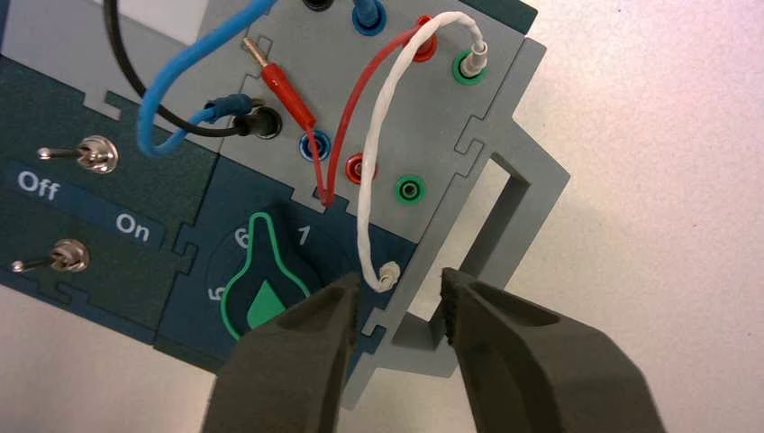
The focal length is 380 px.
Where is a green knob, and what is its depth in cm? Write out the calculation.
Pixel: (262, 302)
Edges: (221, 301), (289, 249)
Span in the image = √((289 − 221)² + (301 − 249)²) = 86 px
Actual span ≈ 3.7 cm
Distance from the camera = focal length × actual span / span in the image = 380 × 3.7 / 86 = 16.3 cm
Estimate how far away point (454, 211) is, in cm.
17.3
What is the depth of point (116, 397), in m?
0.31
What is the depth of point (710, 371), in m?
0.29
